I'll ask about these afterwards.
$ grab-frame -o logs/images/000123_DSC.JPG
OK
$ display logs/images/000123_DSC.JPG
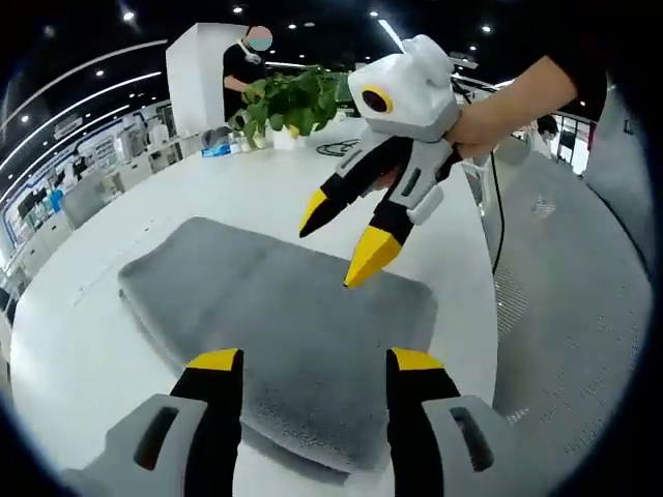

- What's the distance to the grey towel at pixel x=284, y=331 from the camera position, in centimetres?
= 18.5
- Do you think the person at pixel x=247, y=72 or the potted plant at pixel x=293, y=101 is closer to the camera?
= potted plant
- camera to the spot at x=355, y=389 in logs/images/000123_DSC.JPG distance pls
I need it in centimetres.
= 14.1
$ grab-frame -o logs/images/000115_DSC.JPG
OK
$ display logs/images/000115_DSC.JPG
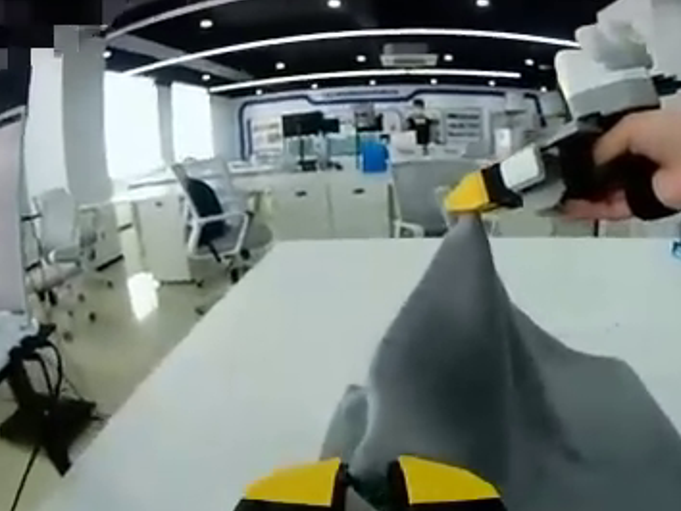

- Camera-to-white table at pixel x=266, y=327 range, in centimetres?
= 62.5
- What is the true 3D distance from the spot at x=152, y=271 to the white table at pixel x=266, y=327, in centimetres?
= 306.1
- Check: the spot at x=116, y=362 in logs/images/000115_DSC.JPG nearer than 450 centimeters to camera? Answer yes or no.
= yes
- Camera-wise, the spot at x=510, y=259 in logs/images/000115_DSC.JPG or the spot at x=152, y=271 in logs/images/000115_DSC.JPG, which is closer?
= spot at x=510, y=259 in logs/images/000115_DSC.JPG
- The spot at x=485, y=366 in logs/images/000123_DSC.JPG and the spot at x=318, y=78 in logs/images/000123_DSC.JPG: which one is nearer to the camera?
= spot at x=485, y=366 in logs/images/000123_DSC.JPG
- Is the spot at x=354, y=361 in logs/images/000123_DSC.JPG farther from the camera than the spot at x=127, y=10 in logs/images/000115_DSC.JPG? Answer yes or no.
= no
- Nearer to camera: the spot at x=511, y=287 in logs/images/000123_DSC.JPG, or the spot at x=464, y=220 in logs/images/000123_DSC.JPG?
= spot at x=511, y=287 in logs/images/000123_DSC.JPG
